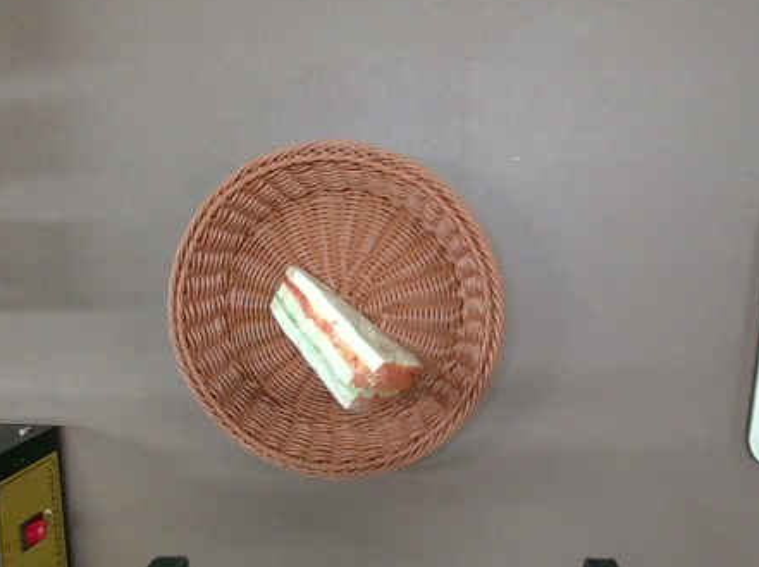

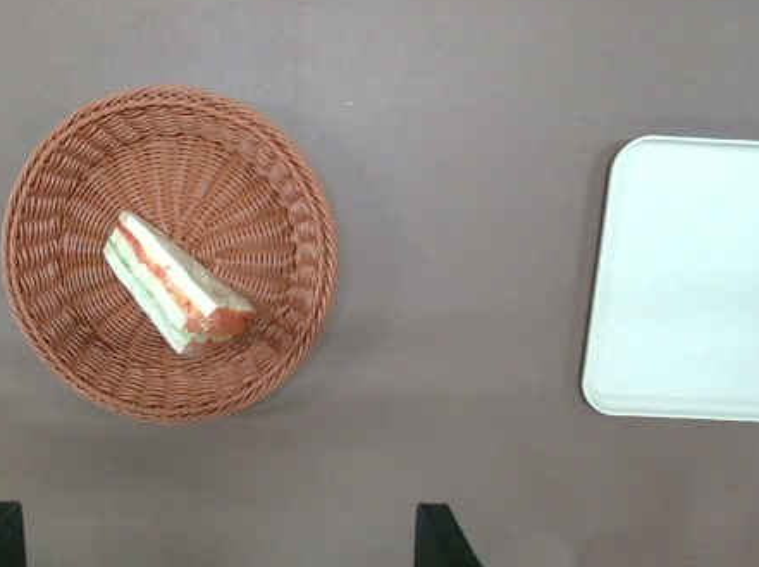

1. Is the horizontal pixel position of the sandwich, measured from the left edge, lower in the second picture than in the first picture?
yes
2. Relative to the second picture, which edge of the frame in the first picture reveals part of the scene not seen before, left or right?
left
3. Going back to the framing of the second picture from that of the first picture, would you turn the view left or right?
right
